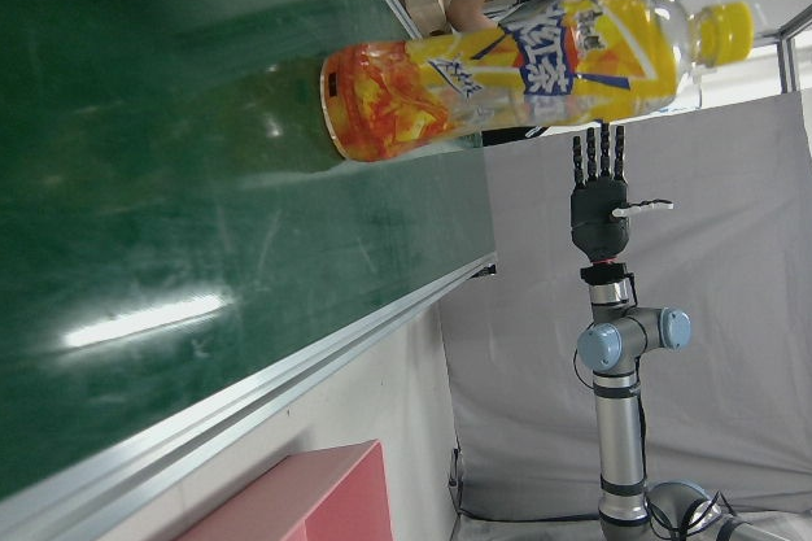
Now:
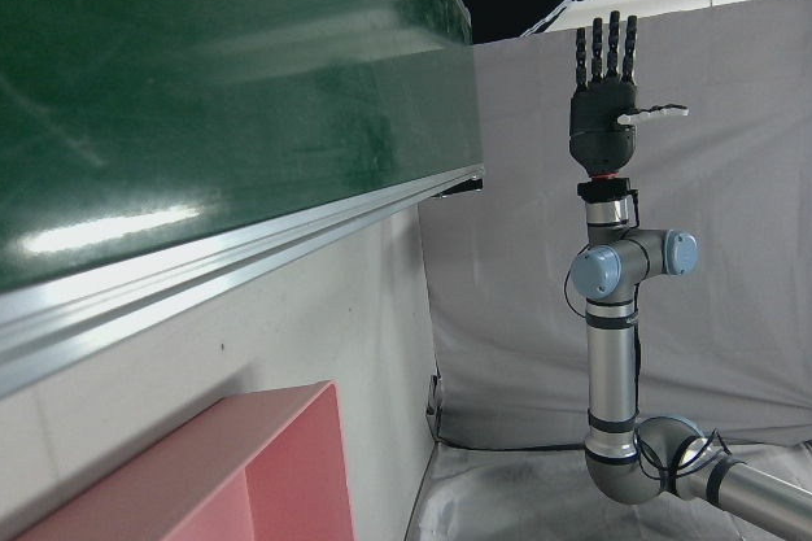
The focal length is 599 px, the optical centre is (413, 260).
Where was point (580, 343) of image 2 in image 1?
[590, 414]
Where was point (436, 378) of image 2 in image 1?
[457, 451]
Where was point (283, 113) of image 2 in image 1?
[372, 248]
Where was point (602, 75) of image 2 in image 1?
[597, 175]
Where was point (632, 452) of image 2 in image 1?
[643, 514]
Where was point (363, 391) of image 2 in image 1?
[394, 458]
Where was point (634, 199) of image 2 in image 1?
[631, 281]
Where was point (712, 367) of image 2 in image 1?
[719, 436]
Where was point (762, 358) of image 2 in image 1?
[765, 427]
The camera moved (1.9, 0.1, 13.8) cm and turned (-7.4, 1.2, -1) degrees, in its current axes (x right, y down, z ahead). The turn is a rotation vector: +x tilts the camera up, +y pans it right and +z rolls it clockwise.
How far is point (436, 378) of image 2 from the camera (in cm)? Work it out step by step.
Match in image 1: (457, 451)
Lens distortion: small
Corrected for the turn = (457, 451) rotated by (7.4, -1.2, 1) degrees = (441, 369)
Shift in y = 369 - 378 = -9 px, too small to triangulate
Depth by eye ≈ 153.5 cm
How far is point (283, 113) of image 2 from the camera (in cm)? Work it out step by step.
Match in image 1: (372, 248)
Lens distortion: small
Corrected for the turn = (372, 248) rotated by (7.4, -1.2, 1) degrees = (360, 169)
Shift in x = 360 - 283 = 77 px
Pixels from centre = 360 - 413 = -53 px
Depth = (focal length * move right - pixels from centre * move ahead) / shift = (599 * 1.9 - (-53) * 13.8) / 77 = (1138.1 - (-731.4)) / 77 = 1869.5 / 77 = 24.3 cm
